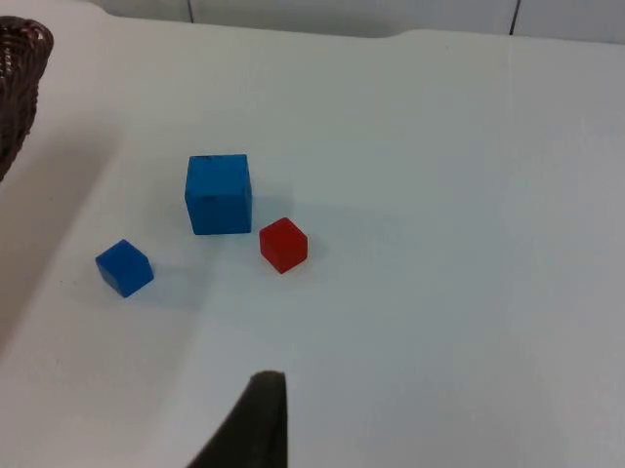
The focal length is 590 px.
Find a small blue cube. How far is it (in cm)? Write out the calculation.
Position in the image: (123, 266)
Endpoints: (110, 247), (139, 288)
Size in the image = √((139 - 110)² + (288 - 247)²) = 50 px
True size ≈ 4.0 cm
Depth = focal length · true size / size in the image = 590 · 4.0 / 50 = 47.2 cm
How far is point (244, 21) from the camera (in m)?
0.75
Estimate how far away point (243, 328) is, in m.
0.46
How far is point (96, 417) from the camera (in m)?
0.41
